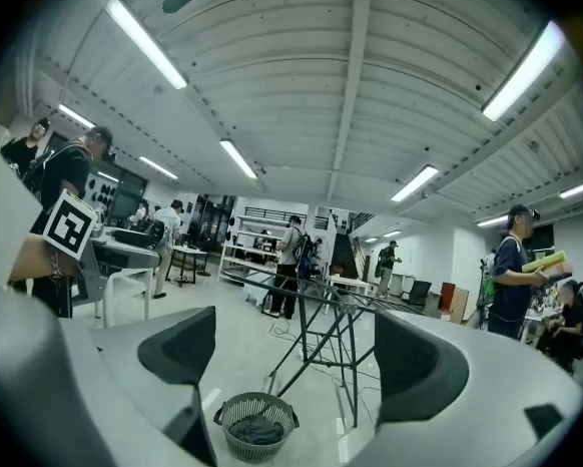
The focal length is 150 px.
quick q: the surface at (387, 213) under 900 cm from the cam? yes
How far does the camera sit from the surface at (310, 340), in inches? 69 in
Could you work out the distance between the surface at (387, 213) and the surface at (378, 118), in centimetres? 297 cm
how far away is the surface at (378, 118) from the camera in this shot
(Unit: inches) 58 in
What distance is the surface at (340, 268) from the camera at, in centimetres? 326 cm
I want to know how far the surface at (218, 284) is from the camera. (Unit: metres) 3.48 m
